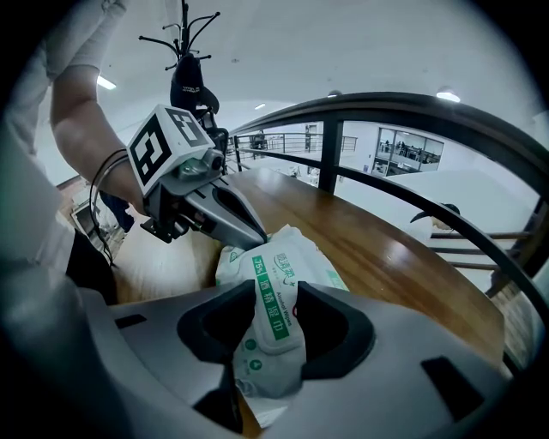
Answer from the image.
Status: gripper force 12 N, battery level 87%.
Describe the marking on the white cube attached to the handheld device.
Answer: Black-and-white square fiducial patterns
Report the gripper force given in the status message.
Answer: 12 N
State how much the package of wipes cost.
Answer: I can't tell the price of the package from the photo.
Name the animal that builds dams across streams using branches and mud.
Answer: The beaver builds dams across streams using branches and mud.
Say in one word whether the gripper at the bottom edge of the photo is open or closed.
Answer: Open
I'm checking: the spot at pixel (270, 310) further than 2.1 inches from the camera?
Answer: yes
